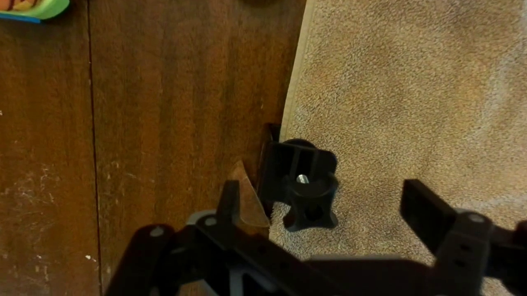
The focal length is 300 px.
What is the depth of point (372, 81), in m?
0.264
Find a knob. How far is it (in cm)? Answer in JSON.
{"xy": [311, 201], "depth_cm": 22.0}
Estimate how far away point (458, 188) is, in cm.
29.5
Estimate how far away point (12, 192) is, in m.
0.288
